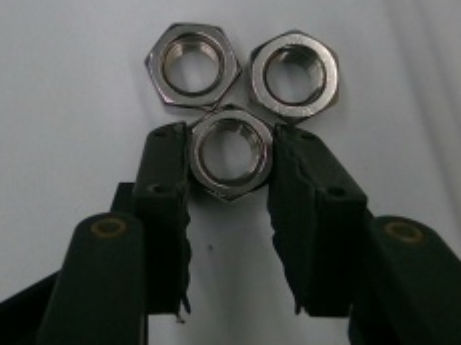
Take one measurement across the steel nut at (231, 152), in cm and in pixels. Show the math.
True size ≈ 1.8 cm
Endpoints: (211, 113), (251, 192)
Size in pixels = √((251 - 211)² + (192 - 113)²) = 89 px
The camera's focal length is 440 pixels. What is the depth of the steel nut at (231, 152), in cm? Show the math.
Distance from the camera = focal length · true size / size in pixels = 440 · 1.8 / 89 = 8.9 cm
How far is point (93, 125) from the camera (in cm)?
11.9
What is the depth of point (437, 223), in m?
0.112
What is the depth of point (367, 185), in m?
0.114
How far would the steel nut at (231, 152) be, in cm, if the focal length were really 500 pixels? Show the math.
Distance from the camera = focal length · true size / size in pixels = 500 · 1.8 / 89 = 10.1 cm
